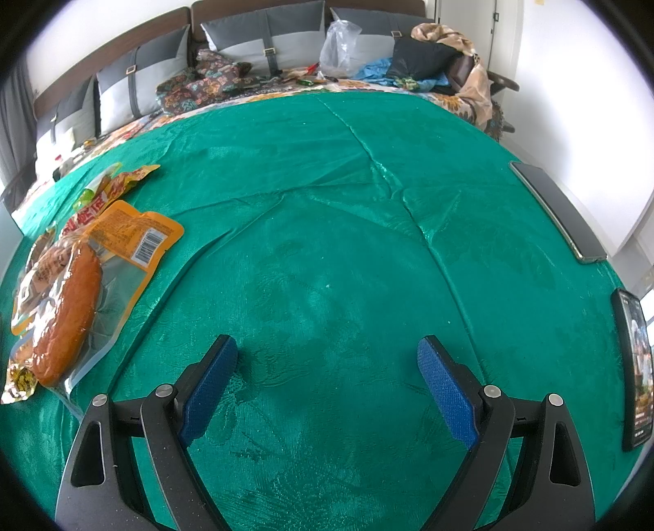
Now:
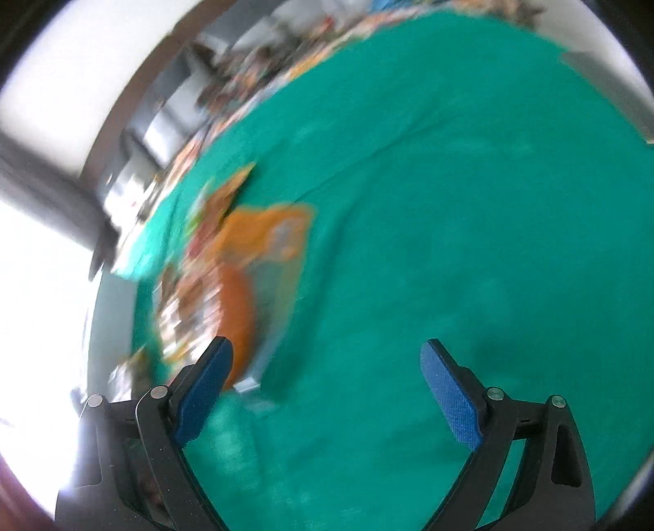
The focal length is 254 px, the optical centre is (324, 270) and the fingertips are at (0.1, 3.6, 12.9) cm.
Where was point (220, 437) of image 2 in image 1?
[45, 436]
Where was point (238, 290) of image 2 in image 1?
[84, 284]
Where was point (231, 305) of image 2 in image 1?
[71, 298]
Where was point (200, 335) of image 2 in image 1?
[40, 317]
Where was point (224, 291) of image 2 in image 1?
[69, 280]
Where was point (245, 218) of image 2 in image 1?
[122, 213]
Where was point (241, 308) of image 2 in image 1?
[79, 304]
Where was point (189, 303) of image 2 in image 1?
[45, 279]
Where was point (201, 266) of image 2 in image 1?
[66, 245]
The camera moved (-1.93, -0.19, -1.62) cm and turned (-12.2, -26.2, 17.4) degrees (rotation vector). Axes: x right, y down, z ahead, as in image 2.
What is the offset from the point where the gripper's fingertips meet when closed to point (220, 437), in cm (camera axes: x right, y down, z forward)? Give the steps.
Match in image 1: (45, 436)
Lens distortion: too large to triangulate
Depth by eye: about 17.8 cm
Right of the camera: about -9.4 cm
Down from the camera: about 15.1 cm
Offset = (right, down, depth) - fingertips = (-9.4, 15.1, 17.8) - (0.1, 3.6, 12.9) = (-9.5, 11.5, 4.9) cm
Between the fingers? no
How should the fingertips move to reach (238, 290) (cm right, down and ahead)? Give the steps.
Match in image 1: (84, 284)
Lens distortion: too large to triangulate
Depth by eye: about 20.1 cm
Right of the camera: about -7.1 cm
Down from the camera: about 1.6 cm
Offset = (right, down, depth) - fingertips = (-7.1, 1.6, 20.1) - (0.1, 3.6, 12.9) = (-7.2, -2.0, 7.2) cm
Between the fingers? no
